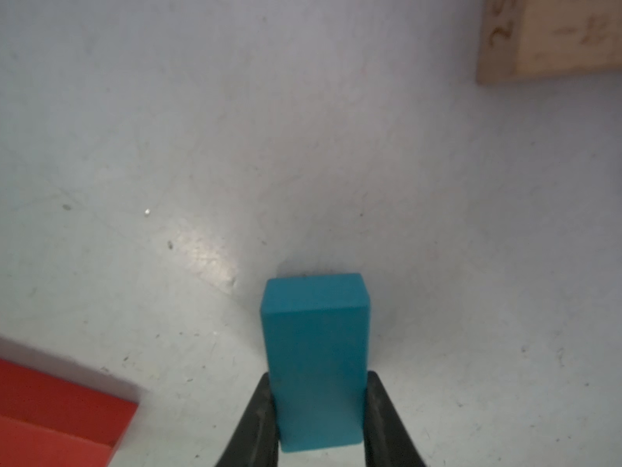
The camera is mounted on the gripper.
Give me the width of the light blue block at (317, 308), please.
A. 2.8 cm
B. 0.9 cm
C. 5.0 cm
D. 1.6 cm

A

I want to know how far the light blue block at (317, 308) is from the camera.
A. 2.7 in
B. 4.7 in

A

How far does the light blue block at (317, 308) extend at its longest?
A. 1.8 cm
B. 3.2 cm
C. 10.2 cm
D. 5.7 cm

D

